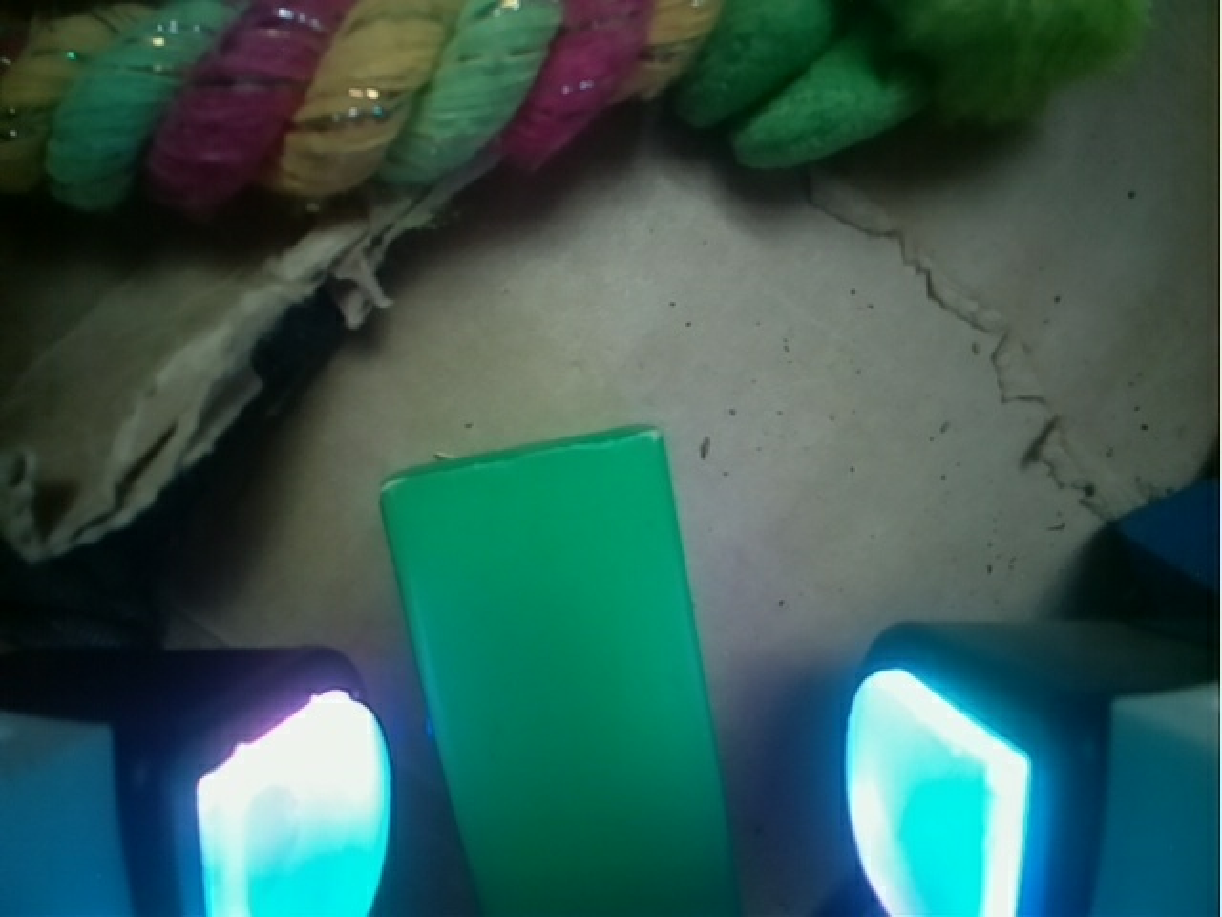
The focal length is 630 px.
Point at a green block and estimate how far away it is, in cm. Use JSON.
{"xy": [541, 572], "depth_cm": 8.9}
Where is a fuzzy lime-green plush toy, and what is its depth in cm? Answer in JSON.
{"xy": [812, 75], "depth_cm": 8.3}
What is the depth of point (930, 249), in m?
0.110
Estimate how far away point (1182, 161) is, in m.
0.115
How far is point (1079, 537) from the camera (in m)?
0.114
